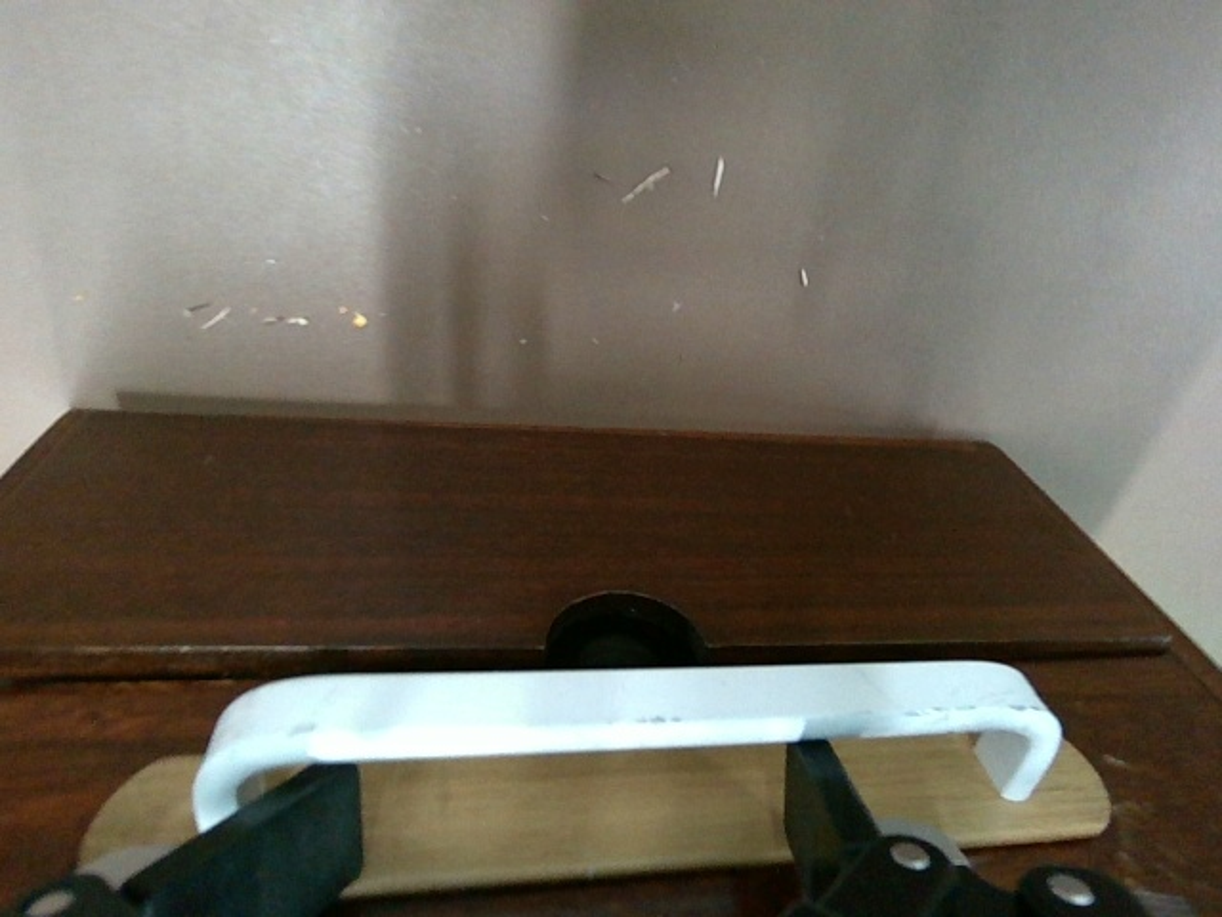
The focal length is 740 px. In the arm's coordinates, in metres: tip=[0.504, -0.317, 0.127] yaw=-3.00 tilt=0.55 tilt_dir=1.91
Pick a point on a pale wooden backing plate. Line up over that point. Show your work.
Pale wooden backing plate: pixel (590, 812)
Spot straight below the gripper: (542, 427)
Error right in the image ≈ 0.003 m
Error up in the image ≈ 0.009 m (as if seen from straight overhead; perspective puts the point's pixel below the landing spot)
Image right, in the arm's axes = (cos(yaw), sin(yaw)) = (cos(-3.00), sin(-3.00)) = (-0.990, -0.141)
Image up, in the arm's axes = (-sin(yaw), cos(yaw)) = (0.141, -0.990)
Move = error right · image right + error up · image up = 0.003 · (-0.990, -0.141) + 0.009 · (0.141, -0.990) = (-0.002, -0.009) m
New position = tip + move = (0.504, -0.317) + (-0.002, -0.009) = (0.502, -0.326) m
Distance to move = √((-0.002)² + (-0.009)²) = 0.009 m
Already lined up (within 0.02 m)? 0.009 < 0.02, so yes
